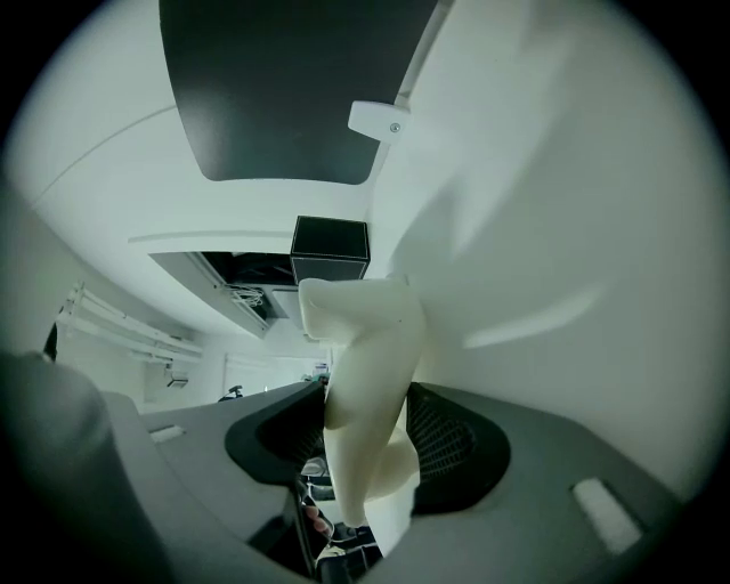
Prompt: How far does the camera sit from the point at (x=354, y=308)? No need to be exact.
Response: ~9 cm

Prompt: Which one is less deep in the scene, the point at (x=282, y=357) or the point at (x=355, y=389)?
Response: the point at (x=355, y=389)

Prompt: Between the point at (x=494, y=265) and the point at (x=327, y=208), how far is it? No need to be exact.
Response: ~55 cm

Prompt: Assess if the point at (x=282, y=381) is at a larger distance from the camera than the point at (x=415, y=266).
Response: yes

Prompt: Who's farther from the camera here, the point at (x=494, y=265) or the point at (x=327, y=208)?
Response: the point at (x=327, y=208)

